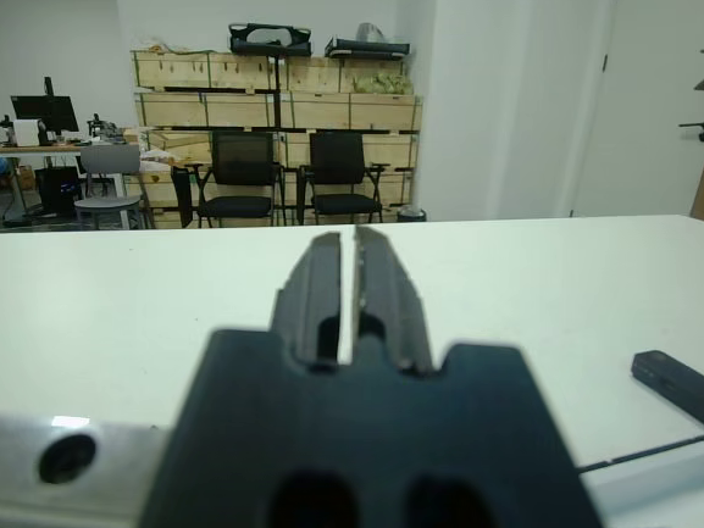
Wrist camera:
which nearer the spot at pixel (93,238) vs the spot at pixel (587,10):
the spot at pixel (93,238)
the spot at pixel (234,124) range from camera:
8.4 feet
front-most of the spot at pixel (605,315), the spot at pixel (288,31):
the spot at pixel (605,315)
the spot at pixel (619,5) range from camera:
7.2 feet
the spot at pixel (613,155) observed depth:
7.6 feet
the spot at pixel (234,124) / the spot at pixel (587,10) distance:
7.9 feet
